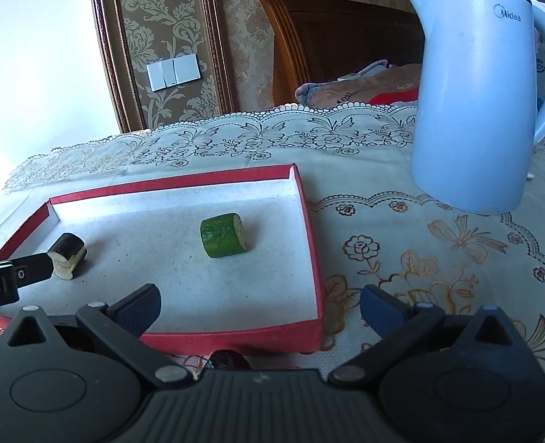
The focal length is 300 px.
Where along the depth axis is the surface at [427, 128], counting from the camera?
about 277mm
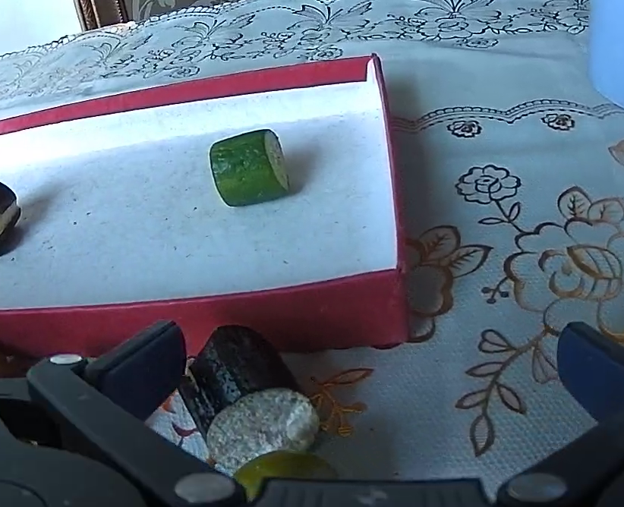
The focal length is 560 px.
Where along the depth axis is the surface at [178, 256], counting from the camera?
about 249mm
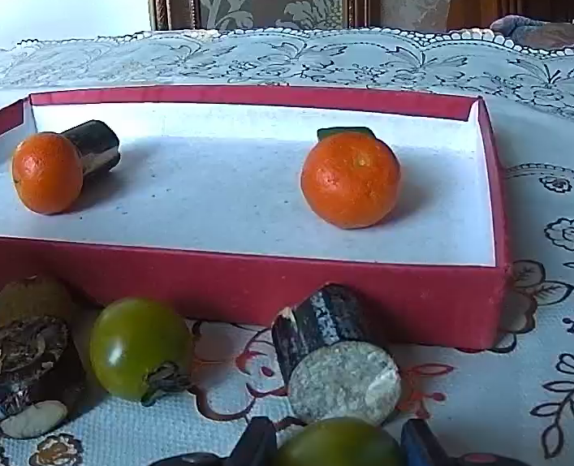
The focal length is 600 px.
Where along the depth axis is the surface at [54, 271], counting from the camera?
about 226mm
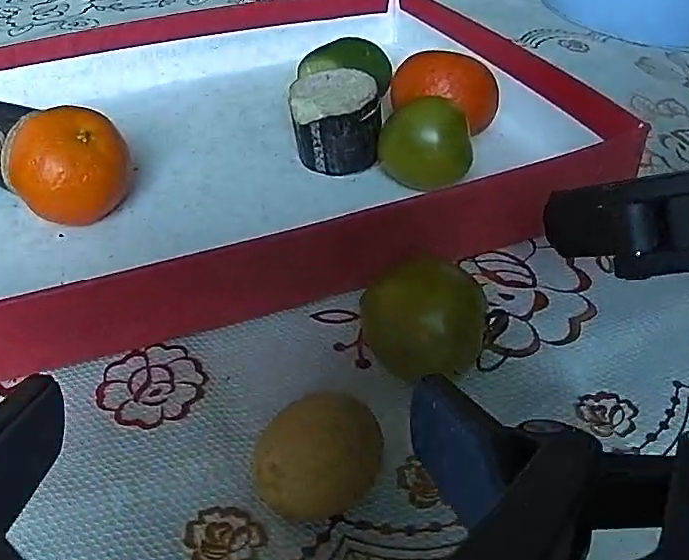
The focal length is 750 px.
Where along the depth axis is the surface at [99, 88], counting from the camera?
about 336mm
